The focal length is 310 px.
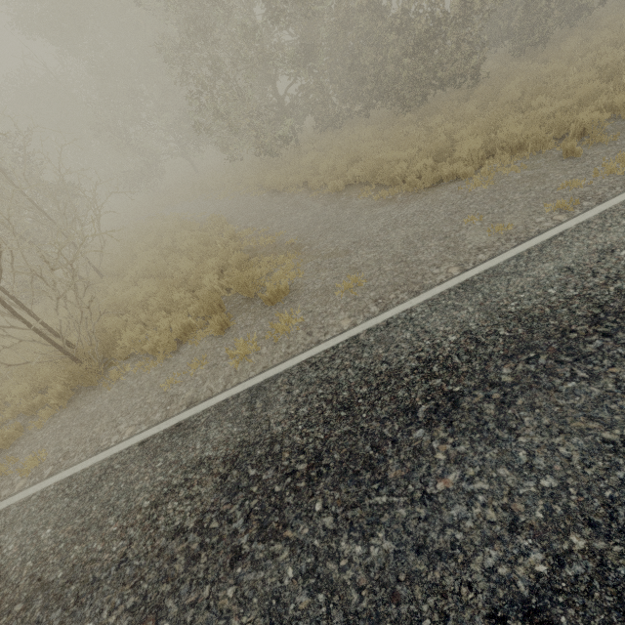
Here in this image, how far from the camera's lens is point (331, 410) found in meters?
3.72

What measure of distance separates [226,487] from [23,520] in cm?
322

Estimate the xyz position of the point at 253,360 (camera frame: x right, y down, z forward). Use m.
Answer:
(-1.01, 0.83, 5.34)

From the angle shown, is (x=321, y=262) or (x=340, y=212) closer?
(x=321, y=262)

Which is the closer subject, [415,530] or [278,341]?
[415,530]

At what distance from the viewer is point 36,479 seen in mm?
5012

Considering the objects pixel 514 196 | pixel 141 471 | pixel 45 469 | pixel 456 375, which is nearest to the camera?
pixel 456 375

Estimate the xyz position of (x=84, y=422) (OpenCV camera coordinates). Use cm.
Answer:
(-426, 205, 583)

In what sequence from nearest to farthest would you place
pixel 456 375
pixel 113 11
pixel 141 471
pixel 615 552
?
pixel 615 552 < pixel 456 375 < pixel 141 471 < pixel 113 11

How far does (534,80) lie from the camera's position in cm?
1152

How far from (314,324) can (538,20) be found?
60.1 ft

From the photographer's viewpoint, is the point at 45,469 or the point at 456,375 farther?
the point at 45,469

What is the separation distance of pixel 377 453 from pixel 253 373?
100 inches

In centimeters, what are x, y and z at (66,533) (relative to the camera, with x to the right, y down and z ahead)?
(-298, 268, 379)

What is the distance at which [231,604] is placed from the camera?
8.45ft

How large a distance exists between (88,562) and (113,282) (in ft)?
34.6

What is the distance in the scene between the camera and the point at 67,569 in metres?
3.40

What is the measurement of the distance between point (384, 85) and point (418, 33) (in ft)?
10.3

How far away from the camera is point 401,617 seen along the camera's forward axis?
84.7 inches

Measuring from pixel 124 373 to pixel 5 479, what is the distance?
2403mm

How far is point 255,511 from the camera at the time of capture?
311cm

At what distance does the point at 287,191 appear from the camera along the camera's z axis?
1368 cm

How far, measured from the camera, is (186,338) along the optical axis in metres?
6.74
